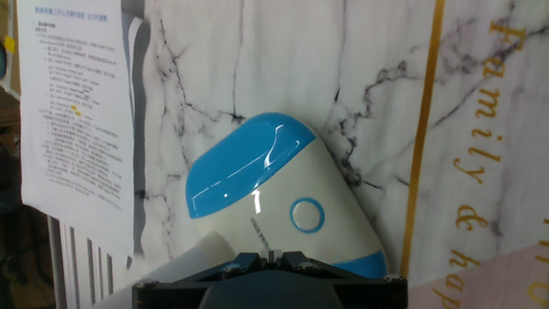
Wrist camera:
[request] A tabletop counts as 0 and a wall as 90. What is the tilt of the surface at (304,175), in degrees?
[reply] 20°
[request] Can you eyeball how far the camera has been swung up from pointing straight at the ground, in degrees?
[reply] 36°
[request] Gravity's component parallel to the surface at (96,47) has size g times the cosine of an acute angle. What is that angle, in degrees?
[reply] 85°
